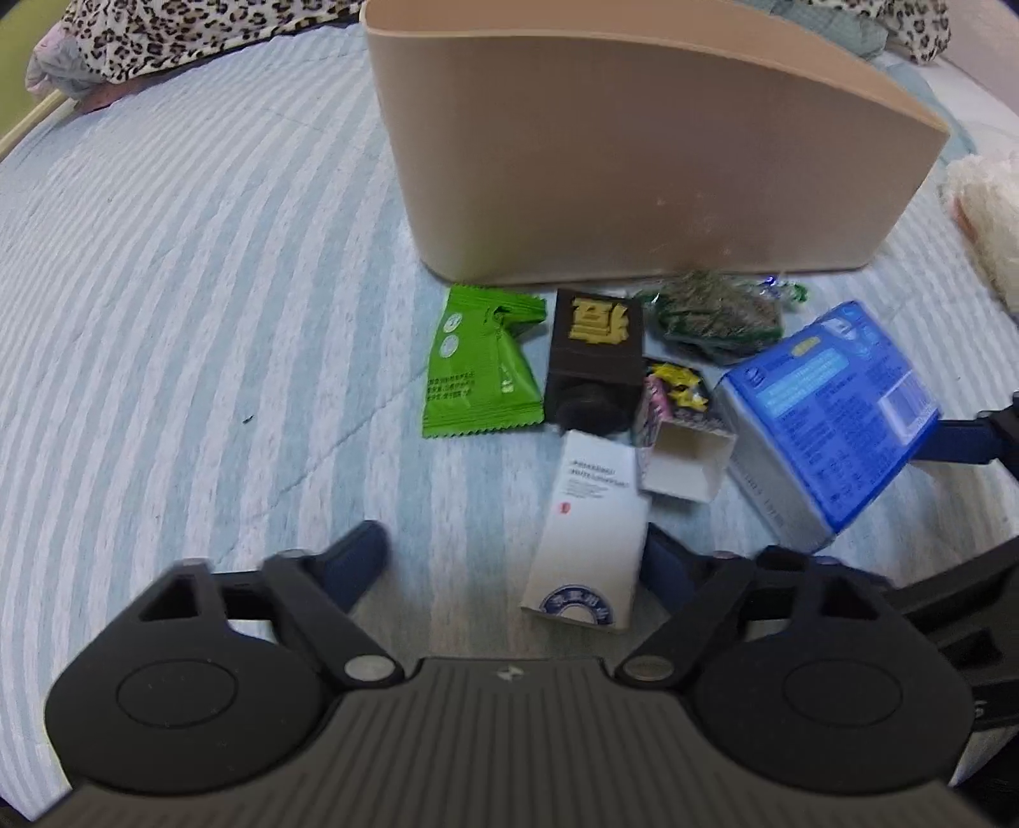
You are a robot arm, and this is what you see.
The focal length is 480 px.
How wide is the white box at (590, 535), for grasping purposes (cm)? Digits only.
3.0
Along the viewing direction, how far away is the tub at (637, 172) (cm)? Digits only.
15.0
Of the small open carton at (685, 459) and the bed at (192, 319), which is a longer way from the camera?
bed
